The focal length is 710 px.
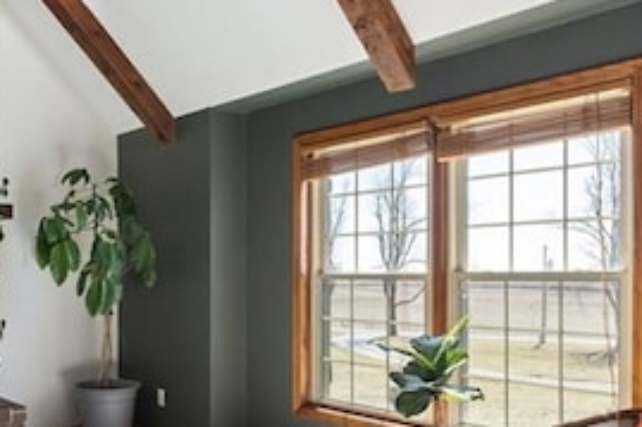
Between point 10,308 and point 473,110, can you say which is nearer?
point 473,110

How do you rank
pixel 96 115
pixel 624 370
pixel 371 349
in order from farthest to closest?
pixel 96 115 → pixel 371 349 → pixel 624 370

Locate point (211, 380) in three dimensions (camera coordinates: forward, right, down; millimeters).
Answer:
(4774, -761, 1153)

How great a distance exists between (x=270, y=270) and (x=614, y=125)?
7.39 feet

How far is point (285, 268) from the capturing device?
188 inches

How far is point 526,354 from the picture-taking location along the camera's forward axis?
377cm

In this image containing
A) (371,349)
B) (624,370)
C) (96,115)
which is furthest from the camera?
(96,115)

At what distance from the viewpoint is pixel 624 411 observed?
3281 mm

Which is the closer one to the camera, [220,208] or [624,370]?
[624,370]

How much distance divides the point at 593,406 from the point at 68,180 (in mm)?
3648

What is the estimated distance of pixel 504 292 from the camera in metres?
3.86

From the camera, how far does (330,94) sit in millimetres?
4597

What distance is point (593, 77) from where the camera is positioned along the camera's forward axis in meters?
3.55

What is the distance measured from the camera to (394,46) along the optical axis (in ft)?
12.4

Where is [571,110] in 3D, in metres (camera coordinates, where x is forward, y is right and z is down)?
(3.63, 1.11, -0.45)

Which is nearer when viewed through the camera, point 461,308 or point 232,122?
point 461,308

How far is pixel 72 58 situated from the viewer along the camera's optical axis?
5.11m

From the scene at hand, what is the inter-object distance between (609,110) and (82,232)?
3.57 meters

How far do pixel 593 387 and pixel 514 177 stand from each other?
1.08 meters

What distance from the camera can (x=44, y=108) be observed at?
519cm

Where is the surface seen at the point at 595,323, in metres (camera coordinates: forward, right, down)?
(3.56, 1.23, 0.53)

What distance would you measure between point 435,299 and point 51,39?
327cm

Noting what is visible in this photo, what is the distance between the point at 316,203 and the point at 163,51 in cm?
140
